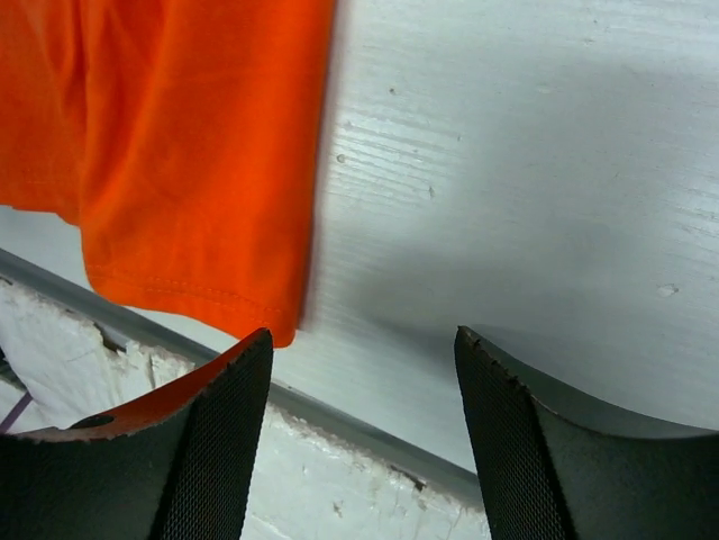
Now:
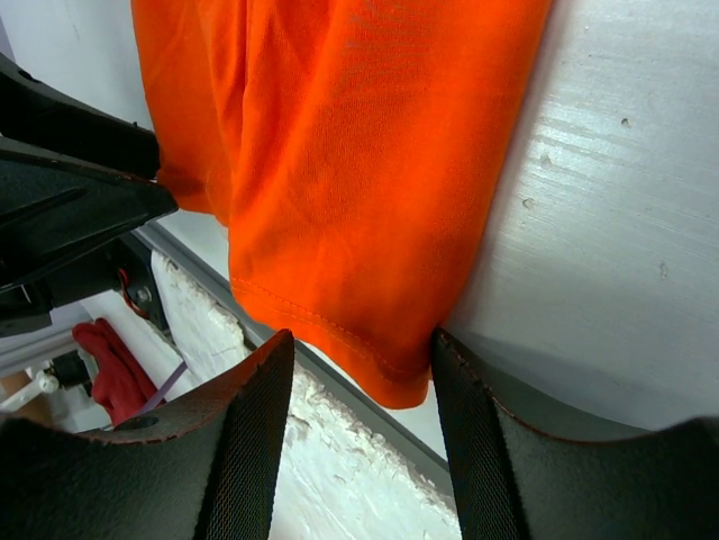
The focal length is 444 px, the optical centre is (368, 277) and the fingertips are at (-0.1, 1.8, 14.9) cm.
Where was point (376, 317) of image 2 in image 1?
[240, 273]
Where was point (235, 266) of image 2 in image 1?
[90, 251]
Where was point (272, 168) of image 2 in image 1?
[122, 148]
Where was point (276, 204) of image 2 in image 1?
[130, 183]
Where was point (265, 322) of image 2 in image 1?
[129, 304]
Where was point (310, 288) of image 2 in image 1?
[173, 260]
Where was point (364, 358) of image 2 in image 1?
[235, 310]
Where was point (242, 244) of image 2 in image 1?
[96, 228]
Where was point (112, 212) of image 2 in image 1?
out of view
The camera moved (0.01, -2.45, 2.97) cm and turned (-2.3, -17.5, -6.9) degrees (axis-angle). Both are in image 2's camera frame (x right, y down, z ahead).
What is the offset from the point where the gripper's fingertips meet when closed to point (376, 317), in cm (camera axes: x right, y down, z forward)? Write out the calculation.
Match in image 1: (240, 273)
Lens distortion: small
Without the rotation = (240, 273) rotated by (2.3, 17.5, 6.9) degrees = (381, 249)
Parallax in y = 249 − 317 = -68 px
Pixels from centre = 249 − 277 = -28 px
Depth = (focal length × move down − pixels from centre × move ahead) ÷ parallax = (444 × (-2.45) − (-28) × 2.97) ÷ (-68) = (-1087.8 − (-83.16)) ÷ (-68) = -1004.64 ÷ (-68) = 14.8 cm
Right of the camera = (x − centre x) × depth ÷ focal length = (376 − 368) × 14.8 ÷ 444 = 0.3 cm
Down from the camera = (y − centre y) × depth ÷ focal length = (317 − 277) × 14.8 ÷ 444 = 1.3 cm
From the fingertips = (right, down, depth) − fingertips = (0.3, 1.3, 14.8) − (-0.1, 1.8, 14.9) = (0.4, -0.5, -0.1) cm
Is that point where the fingertips would close? yes
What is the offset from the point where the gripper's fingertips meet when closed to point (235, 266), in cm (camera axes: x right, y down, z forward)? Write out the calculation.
Match in image 1: (90, 251)
Lens distortion: small
Without the rotation = (90, 251) rotated by (2.3, 17.5, 6.9) degrees = (257, 216)
Parallax in y = 216 − 266 = -50 px
Pixels from centre = 216 − 277 = -61 px
Depth = (focal length × move down − pixels from centre × move ahead) ÷ parallax = (444 × (-2.45) − (-61) × 2.97) ÷ (-50) = (-1087.8 − (-181.17)) ÷ (-50) = -906.63 ÷ (-50) = 18.1 cm
Right of the camera = (x − centre x) × depth ÷ focal length = (235 − 368) × 18.1 ÷ 444 = -5.4 cm
Down from the camera = (y − centre y) × depth ÷ focal length = (266 − 277) × 18.1 ÷ 444 = -0.4 cm
From the fingertips = (right, down, depth) − fingertips = (-5.4, -0.4, 18.1) − (-0.1, 1.8, 14.9) = (-5.3, -2.2, 3.2) cm
Is that point where the fingertips would close? no
